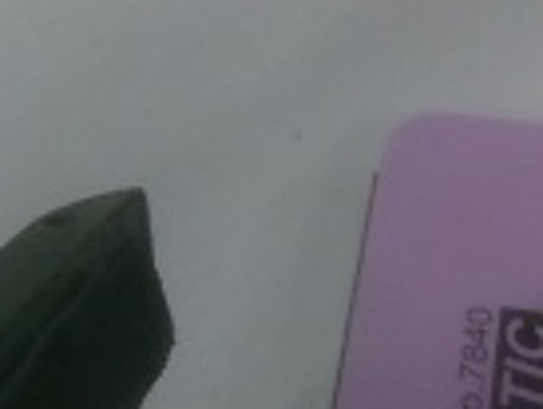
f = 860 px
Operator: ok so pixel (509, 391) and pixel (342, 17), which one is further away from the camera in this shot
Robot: Pixel (342, 17)
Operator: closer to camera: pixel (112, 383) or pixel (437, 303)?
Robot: Pixel (112, 383)
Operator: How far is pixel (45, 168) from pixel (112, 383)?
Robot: 96 millimetres
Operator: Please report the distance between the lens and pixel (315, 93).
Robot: 176 millimetres
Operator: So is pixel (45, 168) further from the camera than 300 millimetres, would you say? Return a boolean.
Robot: False
